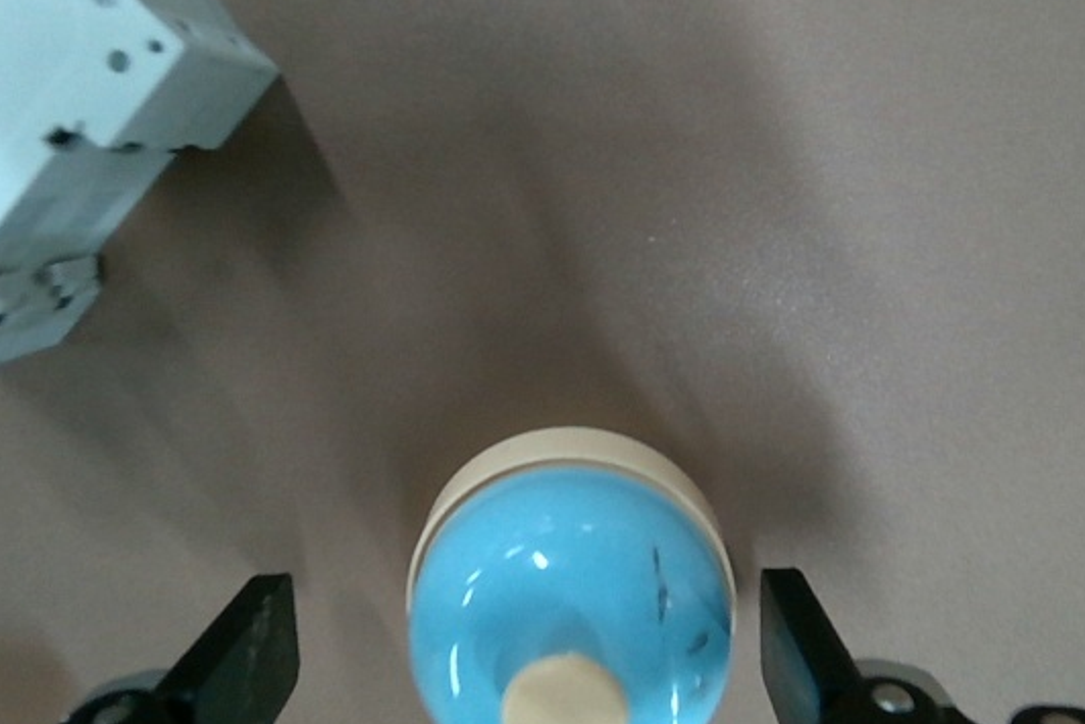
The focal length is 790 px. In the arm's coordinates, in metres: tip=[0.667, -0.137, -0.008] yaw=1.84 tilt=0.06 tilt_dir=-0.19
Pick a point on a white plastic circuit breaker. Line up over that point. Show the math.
White plastic circuit breaker: pixel (82, 60)
Spot straight below the gripper: (527, 584)
Gap right in the image ≈ -0.059 m
Gap up in the image ≈ 0.101 m
Image right, in the arm's axes = (cos(yaw), sin(yaw)) = (cos(1.84), sin(1.84)) = (-0.266, 0.964)
Image up, in the arm's axes = (-sin(yaw), cos(yaw)) = (-0.964, -0.266)
Move = gap right · image right + gap up · image up = -0.059 · (-0.266, 0.964) + 0.101 · (-0.964, -0.266) = (-0.082, -0.084) m
Target = tip + move = (0.667, -0.137) + (-0.082, -0.084) = (0.585, -0.221) m
Length of the move = √((-0.082)² + (-0.084)²) = 0.117 m
Lined up before moving (within 0.02 m)? 0.117 ≥ 0.02, so no
